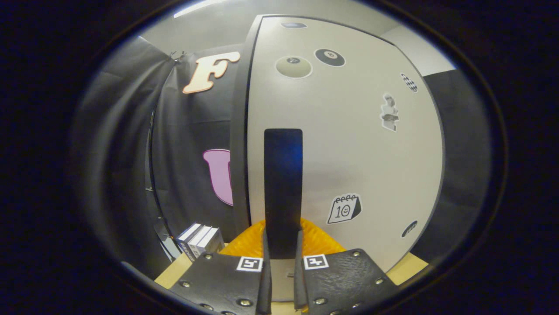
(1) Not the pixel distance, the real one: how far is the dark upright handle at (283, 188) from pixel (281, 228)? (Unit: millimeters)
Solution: 42mm.
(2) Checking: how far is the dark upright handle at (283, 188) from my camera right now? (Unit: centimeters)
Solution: 10.7cm.
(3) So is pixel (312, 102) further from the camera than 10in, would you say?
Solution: No.
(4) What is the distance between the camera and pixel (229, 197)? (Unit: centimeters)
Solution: 55.2cm.
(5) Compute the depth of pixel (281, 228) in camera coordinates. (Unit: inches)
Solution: 4.3in.
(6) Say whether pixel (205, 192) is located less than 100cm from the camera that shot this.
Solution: Yes.
